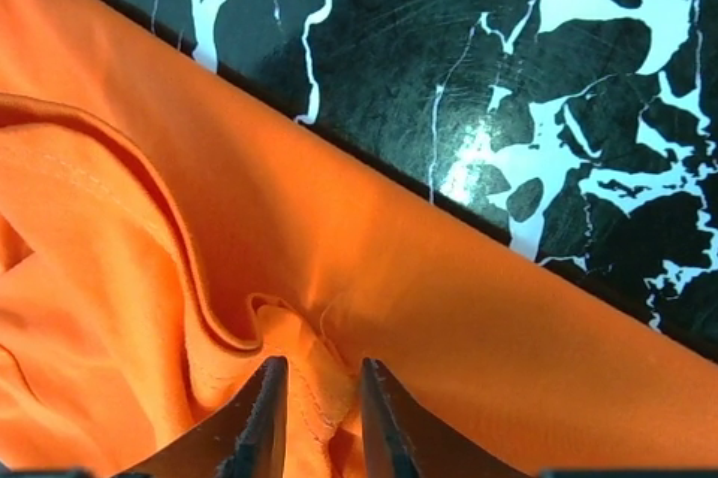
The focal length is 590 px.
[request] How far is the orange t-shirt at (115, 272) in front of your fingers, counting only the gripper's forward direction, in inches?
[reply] 1.2 in more.
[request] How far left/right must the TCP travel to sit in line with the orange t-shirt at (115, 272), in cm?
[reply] That's 5.9 cm to the left.
